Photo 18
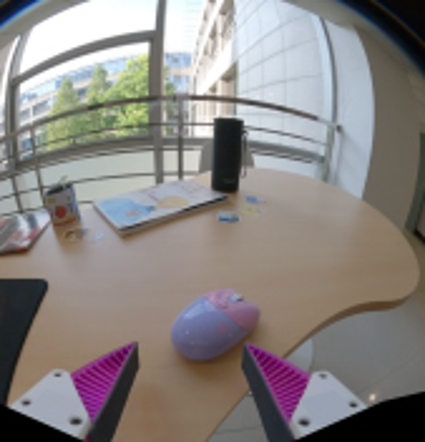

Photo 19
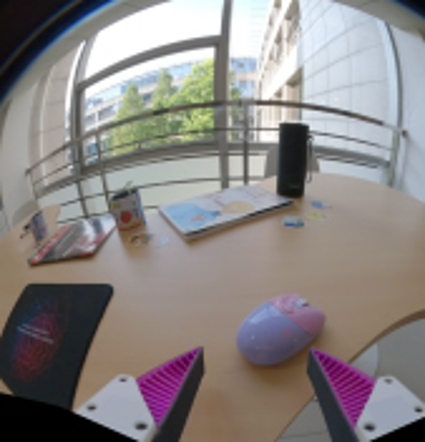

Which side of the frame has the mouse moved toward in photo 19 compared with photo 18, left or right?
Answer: right
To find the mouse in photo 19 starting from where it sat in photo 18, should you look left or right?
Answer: right
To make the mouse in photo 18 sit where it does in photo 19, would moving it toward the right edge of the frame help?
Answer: yes
